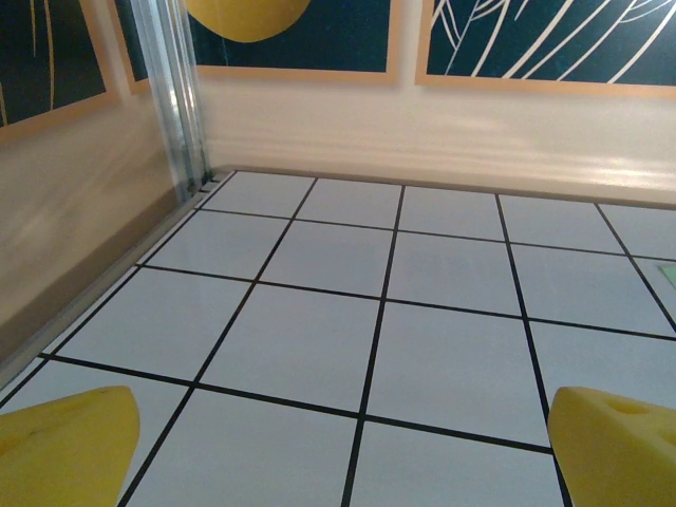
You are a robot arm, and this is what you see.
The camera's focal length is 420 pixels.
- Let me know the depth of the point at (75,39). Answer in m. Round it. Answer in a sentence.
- Looking through the camera, the point at (75,39) is about 0.35 meters away.
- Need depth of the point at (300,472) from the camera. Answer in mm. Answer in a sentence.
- From the lens, the point at (300,472) is about 201 millimeters away.
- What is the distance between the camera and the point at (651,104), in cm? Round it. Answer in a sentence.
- The point at (651,104) lies at roughly 40 centimeters from the camera.
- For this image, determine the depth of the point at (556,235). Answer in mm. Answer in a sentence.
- The estimated depth of the point at (556,235) from the camera is 382 millimeters.
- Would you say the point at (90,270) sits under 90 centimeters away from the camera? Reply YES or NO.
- YES.
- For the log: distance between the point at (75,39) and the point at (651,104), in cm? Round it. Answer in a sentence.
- A string stretched from the point at (75,39) to the point at (651,104) would measure 53 centimeters.
